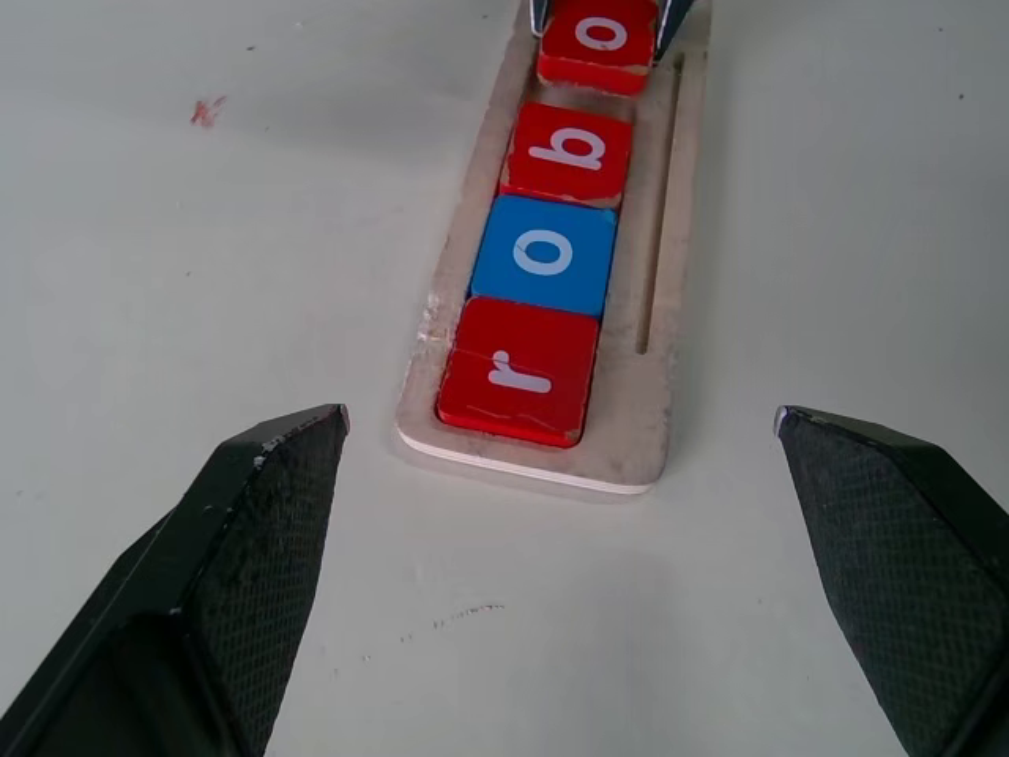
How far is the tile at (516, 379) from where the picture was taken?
13.2 centimeters.
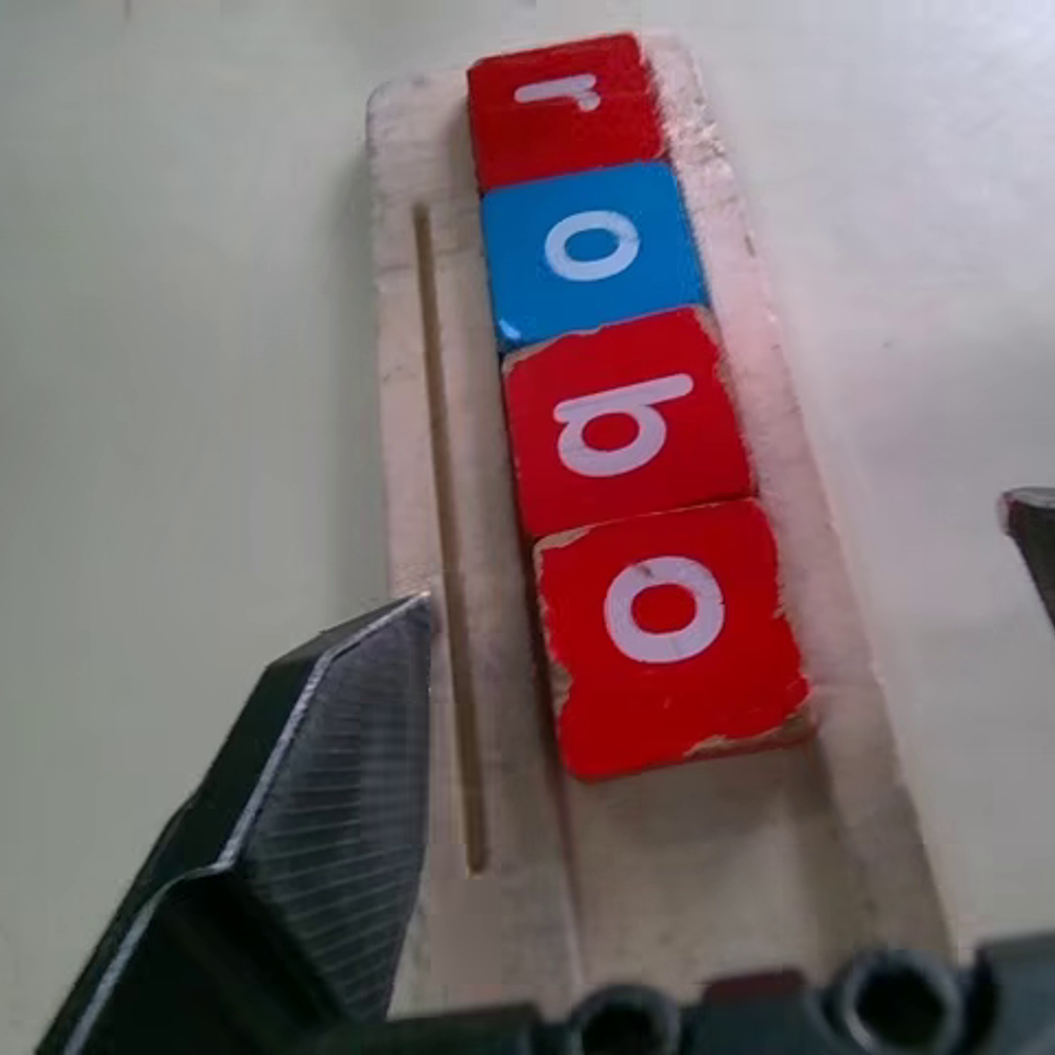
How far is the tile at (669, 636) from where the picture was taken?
10.4 centimeters.
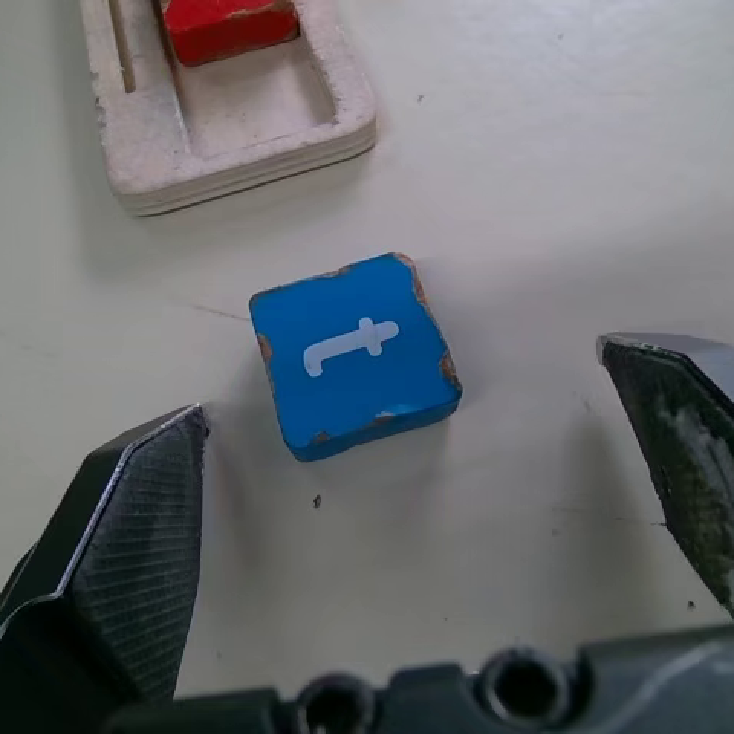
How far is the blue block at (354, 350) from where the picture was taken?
10.7 centimeters.
